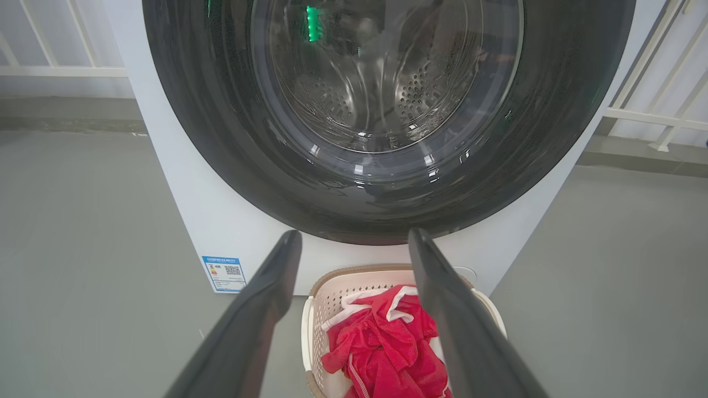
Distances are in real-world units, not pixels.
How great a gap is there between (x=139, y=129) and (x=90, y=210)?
40.3 centimetres

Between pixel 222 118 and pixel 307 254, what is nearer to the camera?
pixel 222 118

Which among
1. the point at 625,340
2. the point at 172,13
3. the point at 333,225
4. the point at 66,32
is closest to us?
the point at 172,13

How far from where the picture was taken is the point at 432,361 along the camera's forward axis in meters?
0.418

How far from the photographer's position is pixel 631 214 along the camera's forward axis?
893mm

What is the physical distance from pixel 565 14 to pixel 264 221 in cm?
44.6

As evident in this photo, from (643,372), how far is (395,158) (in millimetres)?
648

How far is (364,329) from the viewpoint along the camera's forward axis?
419 millimetres

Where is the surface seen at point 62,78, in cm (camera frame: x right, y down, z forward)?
(-114.5, -44.3, 99.2)

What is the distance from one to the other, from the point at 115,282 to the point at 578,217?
129.4 centimetres

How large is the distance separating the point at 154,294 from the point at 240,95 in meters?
0.496

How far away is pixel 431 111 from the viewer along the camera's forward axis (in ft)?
1.188

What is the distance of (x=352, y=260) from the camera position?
0.485m

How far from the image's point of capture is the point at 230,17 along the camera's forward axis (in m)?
0.271

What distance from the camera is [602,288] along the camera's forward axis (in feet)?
2.093

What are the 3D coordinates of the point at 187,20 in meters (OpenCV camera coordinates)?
(-0.161, -0.166, 0.254)

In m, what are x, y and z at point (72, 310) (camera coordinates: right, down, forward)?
(-0.559, 0.239, 0.505)

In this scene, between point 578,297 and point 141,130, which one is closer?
point 578,297

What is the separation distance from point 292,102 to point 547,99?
0.982ft

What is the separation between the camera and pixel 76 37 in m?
0.879

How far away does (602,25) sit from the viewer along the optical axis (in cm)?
24.1

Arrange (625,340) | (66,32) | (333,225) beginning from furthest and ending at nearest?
(66,32) > (625,340) > (333,225)

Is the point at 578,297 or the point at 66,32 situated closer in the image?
the point at 578,297
